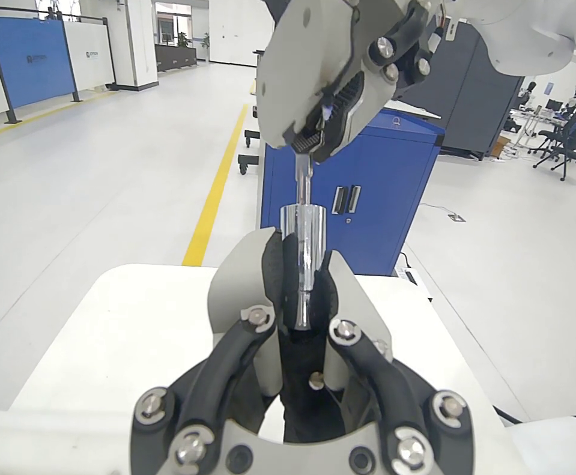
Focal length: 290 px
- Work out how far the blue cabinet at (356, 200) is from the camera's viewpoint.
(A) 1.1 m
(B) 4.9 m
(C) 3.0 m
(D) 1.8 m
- A
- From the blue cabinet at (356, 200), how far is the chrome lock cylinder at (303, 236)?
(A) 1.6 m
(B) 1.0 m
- B
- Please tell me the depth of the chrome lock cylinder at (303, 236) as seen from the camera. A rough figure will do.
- 0.1 m
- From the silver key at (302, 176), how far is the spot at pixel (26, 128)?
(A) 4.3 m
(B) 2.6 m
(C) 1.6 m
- A
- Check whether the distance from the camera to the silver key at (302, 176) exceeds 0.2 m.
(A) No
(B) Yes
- A
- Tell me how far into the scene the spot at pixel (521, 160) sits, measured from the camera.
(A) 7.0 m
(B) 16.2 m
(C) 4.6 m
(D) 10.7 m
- C
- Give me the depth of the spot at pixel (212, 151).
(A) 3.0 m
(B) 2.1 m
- A
